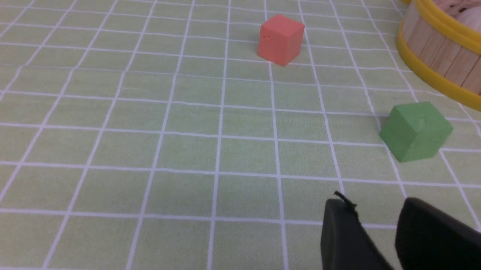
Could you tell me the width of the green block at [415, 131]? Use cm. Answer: 5.0 centimetres
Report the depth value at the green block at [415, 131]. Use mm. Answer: 261 millimetres
